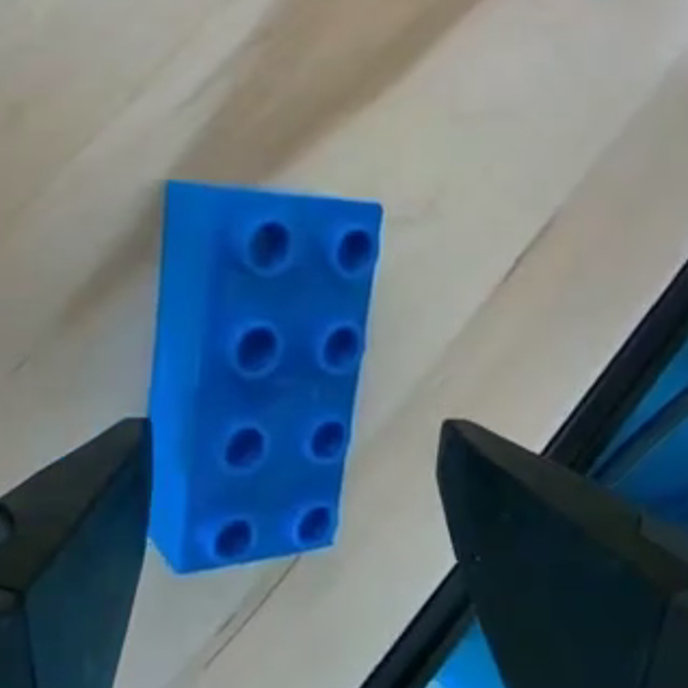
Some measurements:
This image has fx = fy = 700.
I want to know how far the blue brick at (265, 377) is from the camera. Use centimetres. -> 10.9 centimetres.
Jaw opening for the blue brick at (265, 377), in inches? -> About 1.3 inches.
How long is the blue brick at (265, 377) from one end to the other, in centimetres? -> 6.0 centimetres end to end.
